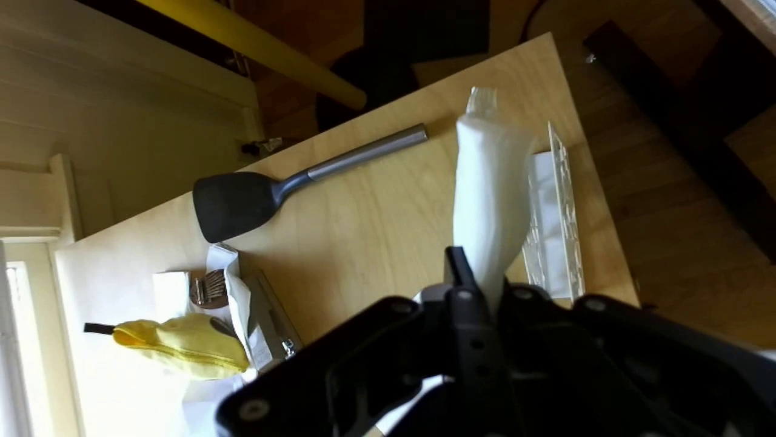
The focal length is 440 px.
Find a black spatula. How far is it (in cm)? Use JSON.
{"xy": [238, 198], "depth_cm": 59.7}
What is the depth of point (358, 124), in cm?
56.9
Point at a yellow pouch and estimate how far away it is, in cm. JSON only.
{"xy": [192, 343], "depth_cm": 60.3}
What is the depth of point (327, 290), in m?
0.585
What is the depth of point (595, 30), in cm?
116.3
